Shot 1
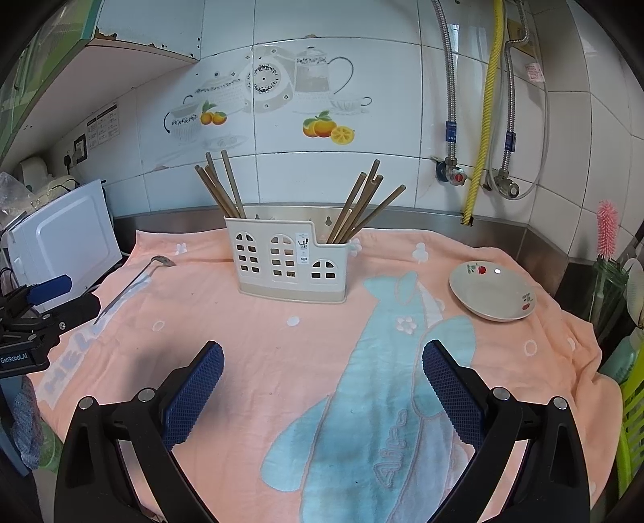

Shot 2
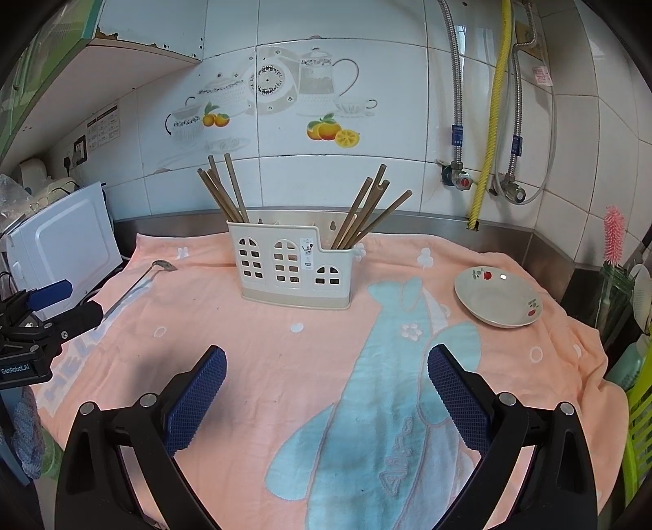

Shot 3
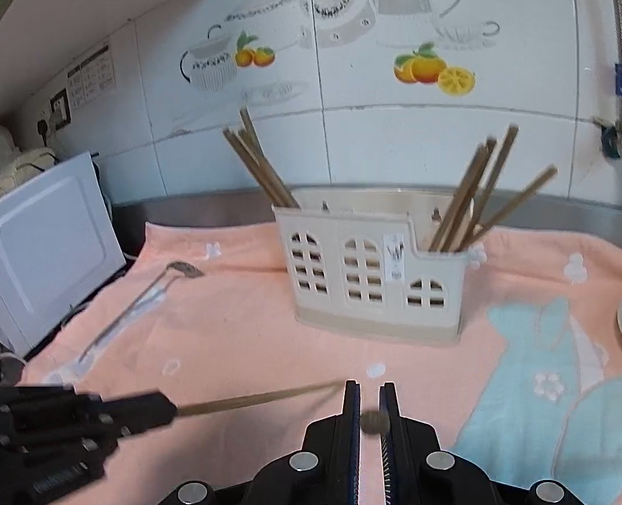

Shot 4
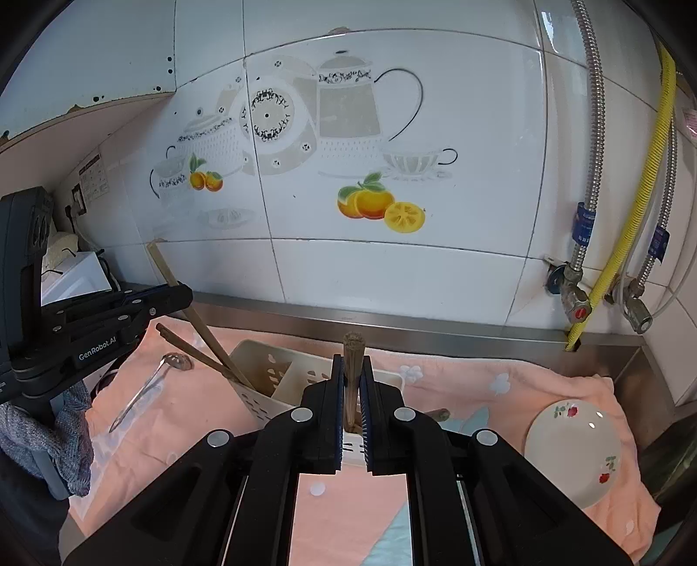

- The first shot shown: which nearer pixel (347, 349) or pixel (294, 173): pixel (347, 349)
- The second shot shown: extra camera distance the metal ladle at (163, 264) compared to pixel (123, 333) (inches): 5.6
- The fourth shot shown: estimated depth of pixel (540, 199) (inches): 8.8
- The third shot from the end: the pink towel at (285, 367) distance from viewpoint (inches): 12.1
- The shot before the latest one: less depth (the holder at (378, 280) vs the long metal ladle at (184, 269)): holder
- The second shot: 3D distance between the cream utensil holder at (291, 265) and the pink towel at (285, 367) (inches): 5.9
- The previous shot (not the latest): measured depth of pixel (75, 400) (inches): 6.5
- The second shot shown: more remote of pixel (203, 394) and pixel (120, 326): pixel (120, 326)
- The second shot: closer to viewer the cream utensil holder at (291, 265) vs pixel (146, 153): cream utensil holder at (291, 265)
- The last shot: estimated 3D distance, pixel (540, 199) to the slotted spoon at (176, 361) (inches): 24.3
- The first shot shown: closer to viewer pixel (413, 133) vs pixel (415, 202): pixel (413, 133)
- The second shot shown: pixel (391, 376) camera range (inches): 11.5
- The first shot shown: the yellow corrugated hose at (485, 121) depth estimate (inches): 12.7
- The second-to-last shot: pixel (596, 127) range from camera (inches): 12.6
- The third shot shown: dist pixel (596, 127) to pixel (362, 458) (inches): 18.1
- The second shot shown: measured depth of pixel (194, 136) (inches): 16.8
